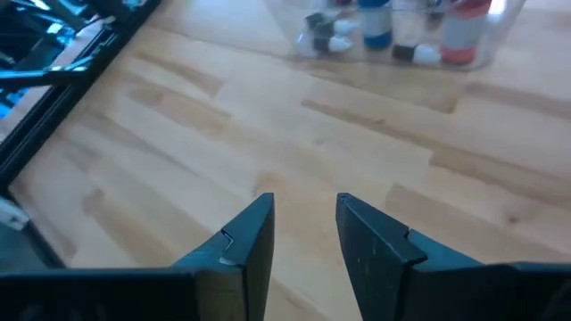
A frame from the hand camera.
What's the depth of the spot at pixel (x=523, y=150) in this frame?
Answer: 0.249 metres
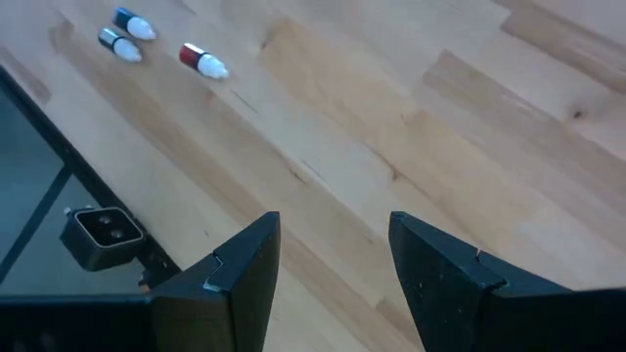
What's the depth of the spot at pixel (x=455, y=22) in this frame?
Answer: 0.228 metres
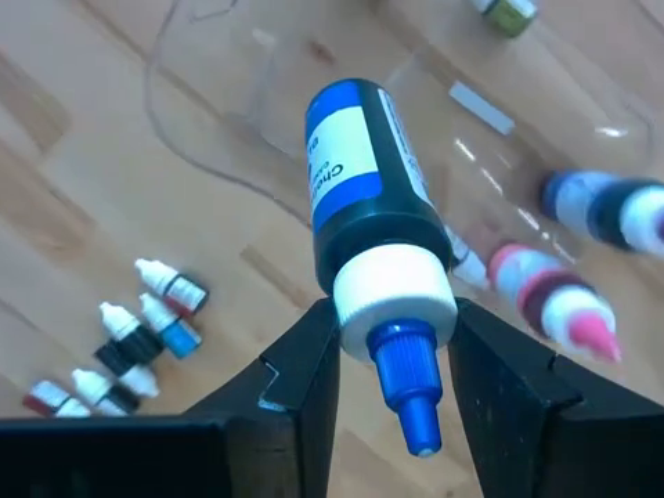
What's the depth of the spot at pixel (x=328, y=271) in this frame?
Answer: 0.112 metres
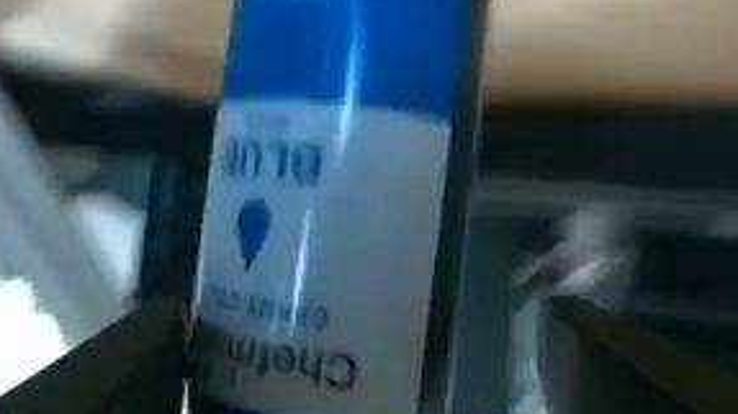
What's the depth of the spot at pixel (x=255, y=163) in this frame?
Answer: 0.101 metres
